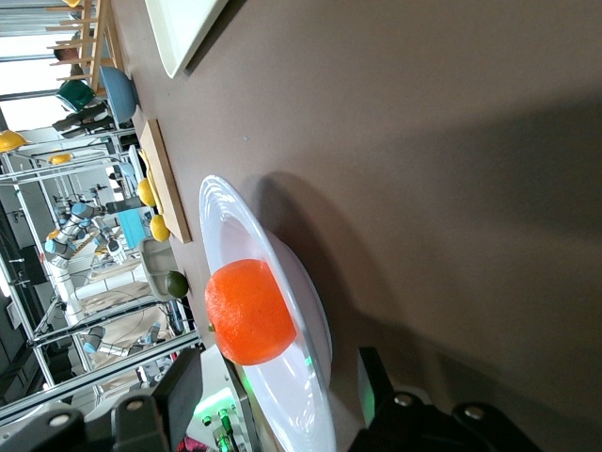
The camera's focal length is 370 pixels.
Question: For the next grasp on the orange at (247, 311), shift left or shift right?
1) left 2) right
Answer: 1

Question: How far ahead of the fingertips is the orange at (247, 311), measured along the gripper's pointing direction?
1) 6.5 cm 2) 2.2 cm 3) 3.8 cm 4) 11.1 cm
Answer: 1

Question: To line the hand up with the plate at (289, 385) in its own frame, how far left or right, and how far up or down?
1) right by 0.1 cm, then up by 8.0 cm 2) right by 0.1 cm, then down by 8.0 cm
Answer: 2

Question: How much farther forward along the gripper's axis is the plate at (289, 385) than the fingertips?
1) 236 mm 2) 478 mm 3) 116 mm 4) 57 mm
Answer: 3

